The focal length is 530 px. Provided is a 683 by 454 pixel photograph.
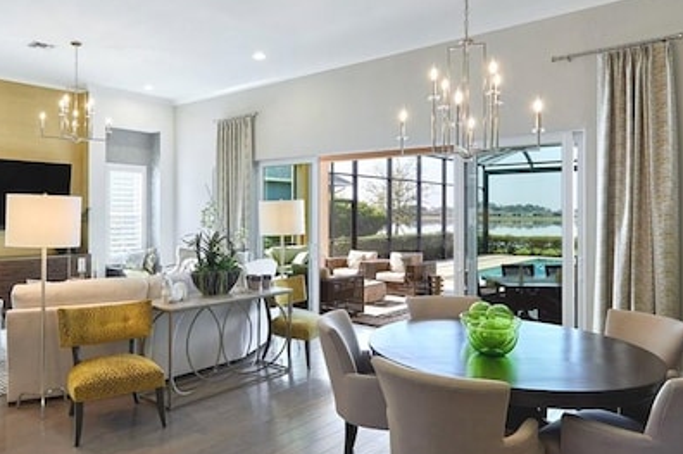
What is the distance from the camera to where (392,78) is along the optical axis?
623 cm

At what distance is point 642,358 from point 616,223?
7.64ft

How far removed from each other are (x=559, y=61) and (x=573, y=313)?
2.34m

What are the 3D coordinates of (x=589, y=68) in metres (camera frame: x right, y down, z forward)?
(2.20, -1.44, 4.94)

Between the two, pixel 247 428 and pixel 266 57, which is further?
pixel 266 57

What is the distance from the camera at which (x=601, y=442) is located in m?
2.26

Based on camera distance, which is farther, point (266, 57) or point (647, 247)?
point (266, 57)

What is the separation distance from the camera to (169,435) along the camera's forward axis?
135 inches

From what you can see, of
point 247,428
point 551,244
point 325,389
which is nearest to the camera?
point 247,428

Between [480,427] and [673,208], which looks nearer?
[480,427]

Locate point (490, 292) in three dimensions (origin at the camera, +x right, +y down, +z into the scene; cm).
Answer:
(154, 68, 577)

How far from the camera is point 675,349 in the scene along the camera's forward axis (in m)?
3.02

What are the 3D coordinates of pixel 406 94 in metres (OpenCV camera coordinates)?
(0.72, -1.53, 6.13)

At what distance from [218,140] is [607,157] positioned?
533 cm

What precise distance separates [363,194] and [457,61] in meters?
3.96

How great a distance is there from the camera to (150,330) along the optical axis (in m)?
3.81

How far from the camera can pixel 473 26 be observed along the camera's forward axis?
17.9 ft

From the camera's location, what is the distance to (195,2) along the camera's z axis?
4.63m

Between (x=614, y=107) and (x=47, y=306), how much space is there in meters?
4.93

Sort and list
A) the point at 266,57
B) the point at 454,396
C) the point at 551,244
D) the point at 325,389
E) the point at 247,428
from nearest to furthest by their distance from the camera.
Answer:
1. the point at 454,396
2. the point at 247,428
3. the point at 325,389
4. the point at 551,244
5. the point at 266,57

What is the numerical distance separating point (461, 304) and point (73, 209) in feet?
9.79

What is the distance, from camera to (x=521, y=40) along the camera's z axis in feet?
17.3

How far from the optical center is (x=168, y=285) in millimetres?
4030
